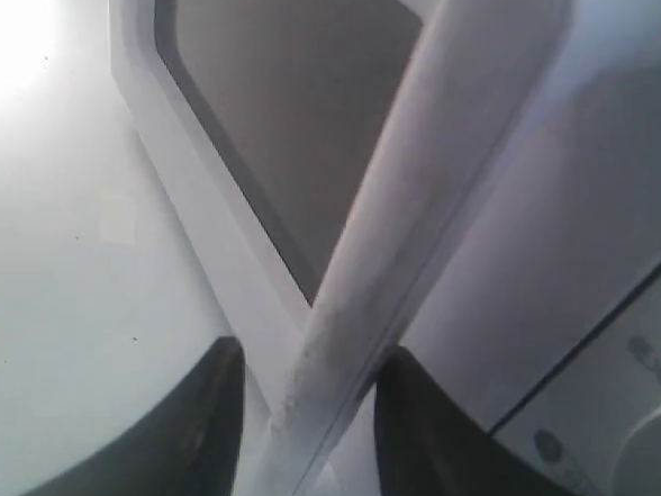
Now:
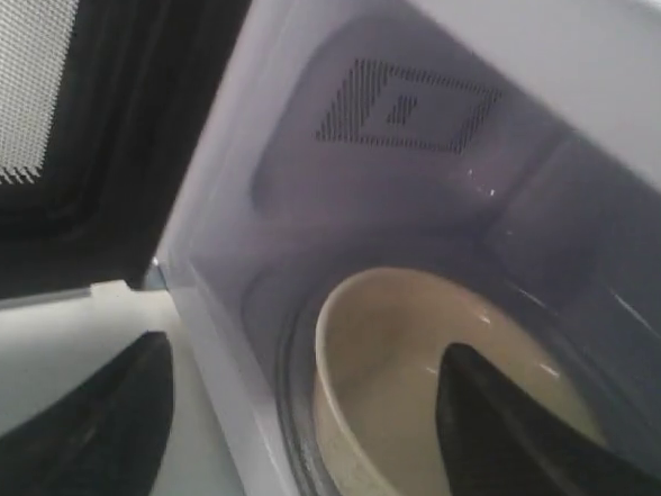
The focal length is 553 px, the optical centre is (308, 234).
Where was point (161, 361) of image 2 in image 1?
on the gripper
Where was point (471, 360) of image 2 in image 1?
on the gripper
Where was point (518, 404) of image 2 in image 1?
on the gripper
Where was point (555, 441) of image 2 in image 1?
on the gripper
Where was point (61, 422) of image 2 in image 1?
on the gripper
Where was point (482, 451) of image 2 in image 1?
on the gripper
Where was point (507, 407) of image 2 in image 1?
on the gripper
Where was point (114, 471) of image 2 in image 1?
on the gripper
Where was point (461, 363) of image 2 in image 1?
on the gripper
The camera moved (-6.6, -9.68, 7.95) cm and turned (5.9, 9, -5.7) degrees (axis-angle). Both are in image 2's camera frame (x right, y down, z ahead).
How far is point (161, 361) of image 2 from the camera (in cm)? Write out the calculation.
Same point in image 1: it moves with the camera, so can't triangulate
Depth ≈ 10.6 cm
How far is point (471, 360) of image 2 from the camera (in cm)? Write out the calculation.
Same point in image 1: it moves with the camera, so can't triangulate
Depth ≈ 10.9 cm
